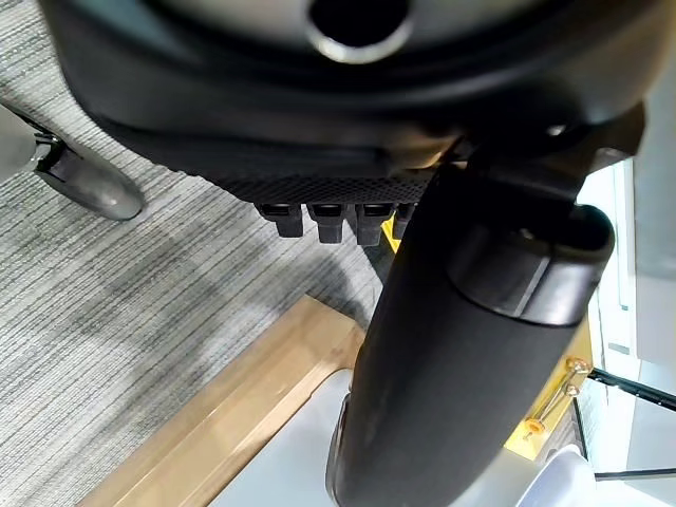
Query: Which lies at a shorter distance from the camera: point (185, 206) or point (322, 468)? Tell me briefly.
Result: That's point (322, 468).
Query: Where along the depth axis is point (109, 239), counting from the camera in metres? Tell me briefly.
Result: 0.459 m or so.
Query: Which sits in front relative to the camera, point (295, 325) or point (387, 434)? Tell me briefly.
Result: Point (387, 434) is closer to the camera.
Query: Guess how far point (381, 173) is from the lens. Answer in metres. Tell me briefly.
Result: I'd estimate 0.067 m.
